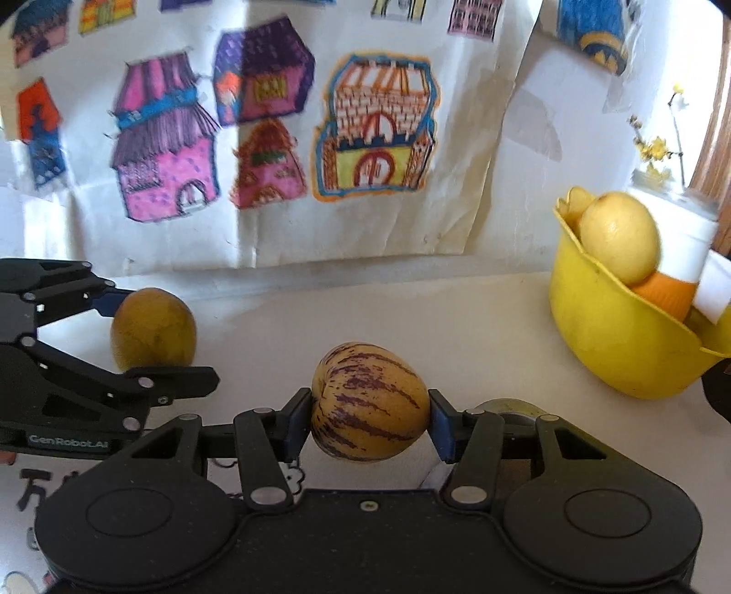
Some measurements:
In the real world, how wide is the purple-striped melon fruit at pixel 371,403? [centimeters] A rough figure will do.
Best guess: 4 cm.
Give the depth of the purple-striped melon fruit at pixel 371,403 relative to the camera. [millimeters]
Its depth is about 111 mm.
